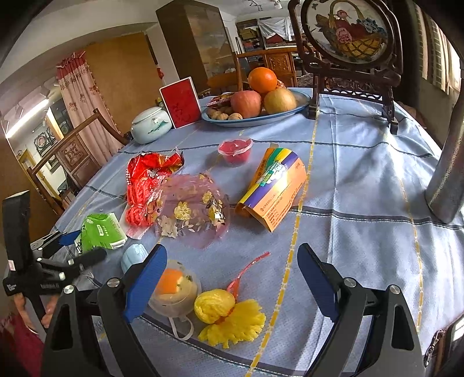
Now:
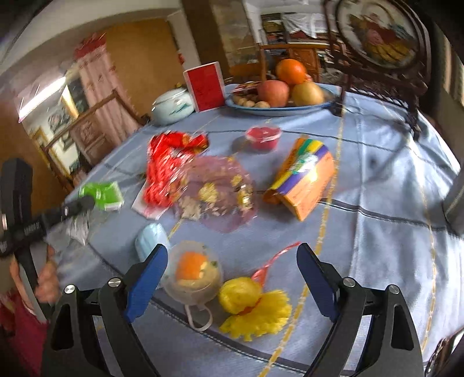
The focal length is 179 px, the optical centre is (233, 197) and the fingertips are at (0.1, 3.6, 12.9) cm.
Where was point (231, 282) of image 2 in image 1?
[204, 295]
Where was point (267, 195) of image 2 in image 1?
[238, 208]
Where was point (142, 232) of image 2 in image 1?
[126, 252]
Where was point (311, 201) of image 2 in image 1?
[281, 210]
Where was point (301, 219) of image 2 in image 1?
[271, 229]
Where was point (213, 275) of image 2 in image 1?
[189, 289]
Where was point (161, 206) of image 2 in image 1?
[142, 226]
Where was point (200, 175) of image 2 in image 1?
[175, 194]
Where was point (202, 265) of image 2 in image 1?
[178, 280]
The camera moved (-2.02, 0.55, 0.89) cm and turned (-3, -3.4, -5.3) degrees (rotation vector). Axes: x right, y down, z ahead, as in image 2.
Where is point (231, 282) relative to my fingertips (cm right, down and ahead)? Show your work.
Same point in image 1: (204, 295)
Lens distortion: too large to triangulate
Estimated depth: about 11.2 cm
Right of the camera: about -0.1 cm
Down from the camera: about 5.8 cm
From the fingertips = (right, down, depth) - fingertips = (-0.1, 5.8, 11.2) - (0.1, 3.6, 12.9) = (-0.2, 2.2, -1.7) cm
Between the fingers? maybe
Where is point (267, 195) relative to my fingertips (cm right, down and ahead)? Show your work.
Same point in image 1: (238, 208)
Lens distortion: small
Without the rotation = (238, 208) rotated by (3, 3.4, 5.3) degrees = (248, 200)
Disparity in x = 248 - 267 = -19 px
Pixels from centre = 248 - 233 = 15 px
Depth = (focal length * move right - pixels from centre * move ahead) / disparity = (179 * (-2.02) - 15 * 0.89) / (-19) = (-361.58 - 13.35) / (-19) = -374.93 / (-19) = 19.7 cm
Right of the camera: about 3.9 cm
Down from the camera: about -0.2 cm
From the fingertips = (right, down, depth) - fingertips = (3.9, -0.2, 19.7) - (0.1, 3.6, 12.9) = (3.8, -3.8, 6.8) cm
Between the fingers? no
